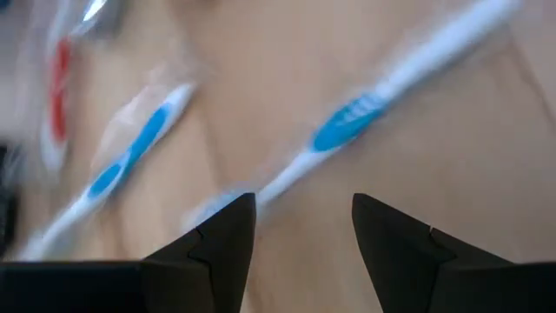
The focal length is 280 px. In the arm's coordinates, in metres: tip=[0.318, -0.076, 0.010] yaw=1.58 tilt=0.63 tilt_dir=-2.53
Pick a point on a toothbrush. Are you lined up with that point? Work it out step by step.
Toothbrush: at (113, 176)
Going straight down, the gripper lands at: (319, 207)
Offset right in the image ≈ -0.119 m
Offset up in the image ≈ 0.018 m
Image right, in the arm's axes = (cos(yaw), sin(yaw)) = (cos(1.58), sin(1.58)) = (-0.009, 1.000)
Image up, in the arm's axes = (-sin(yaw), cos(yaw)) = (-1.000, -0.009)
Move = offset right · image right + offset up · image up = -0.119 · (-0.009, 1.000) + 0.018 · (-1.000, -0.009) = (-0.017, -0.119) m
New position = tip + move = (0.318, -0.076) + (-0.017, -0.119) = (0.301, -0.195) m
Distance to move = √((-0.017)² + (-0.119)²) = 0.120 m
Lined up (within 0.02 m)? 0.120 ≥ 0.02, so no
